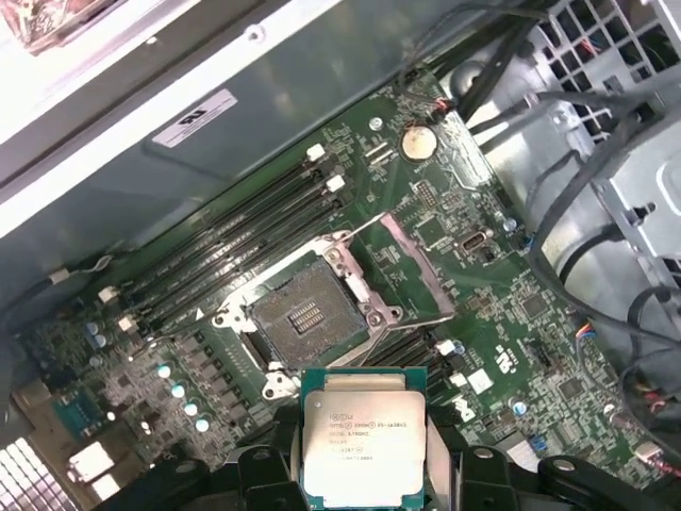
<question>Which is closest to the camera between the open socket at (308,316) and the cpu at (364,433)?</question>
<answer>The cpu</answer>
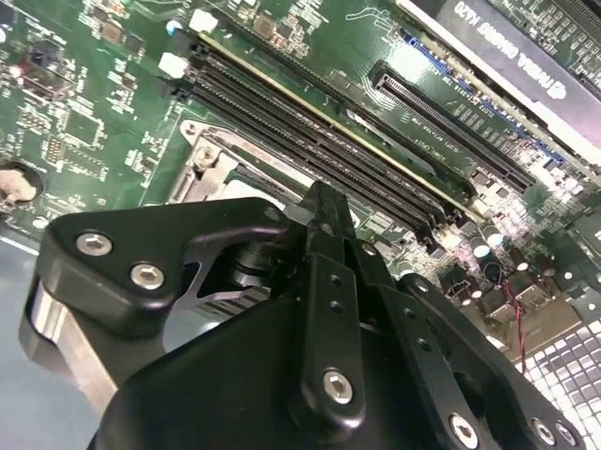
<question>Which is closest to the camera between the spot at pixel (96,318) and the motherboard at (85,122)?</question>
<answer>The spot at pixel (96,318)</answer>
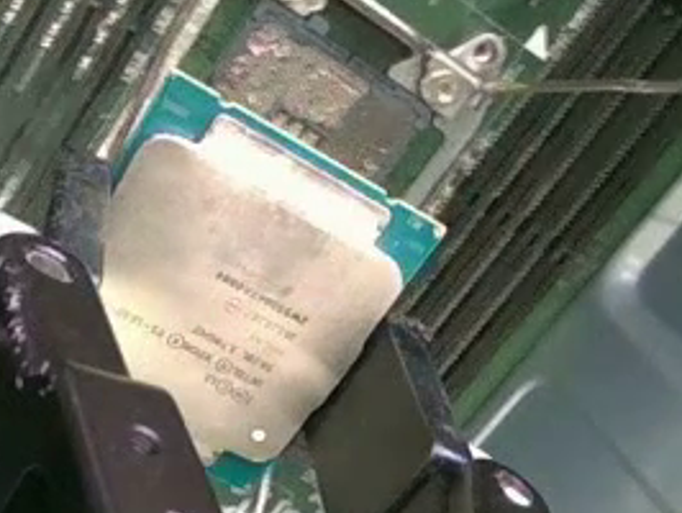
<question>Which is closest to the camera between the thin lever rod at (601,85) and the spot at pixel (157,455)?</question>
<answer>The spot at pixel (157,455)</answer>
